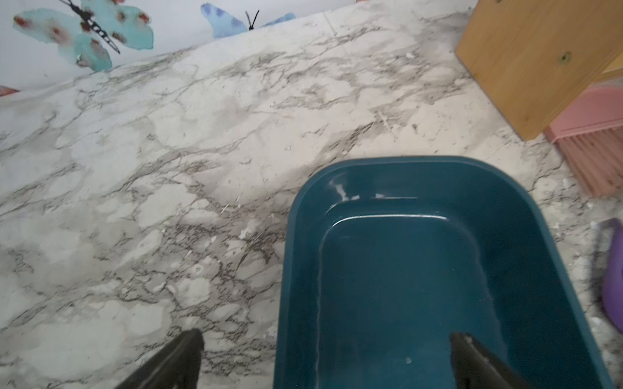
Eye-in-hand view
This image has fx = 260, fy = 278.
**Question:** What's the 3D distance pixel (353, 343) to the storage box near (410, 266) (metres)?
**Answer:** 0.073

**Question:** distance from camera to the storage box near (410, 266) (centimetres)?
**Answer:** 21.0

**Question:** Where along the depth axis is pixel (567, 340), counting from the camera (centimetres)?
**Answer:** 14.2

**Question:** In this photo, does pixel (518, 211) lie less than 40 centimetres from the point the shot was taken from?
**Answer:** Yep

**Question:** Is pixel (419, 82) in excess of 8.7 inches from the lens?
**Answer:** Yep

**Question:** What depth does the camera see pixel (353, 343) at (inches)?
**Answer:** 7.5

